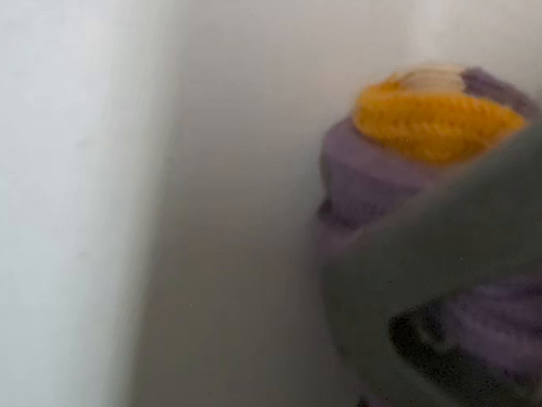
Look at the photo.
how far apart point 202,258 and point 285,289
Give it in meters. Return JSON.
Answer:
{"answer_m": 0.015}
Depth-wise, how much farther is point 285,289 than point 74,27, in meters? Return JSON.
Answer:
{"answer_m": 0.022}
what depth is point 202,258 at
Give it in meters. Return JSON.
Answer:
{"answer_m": 0.091}
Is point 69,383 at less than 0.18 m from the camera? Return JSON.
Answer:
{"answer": true}
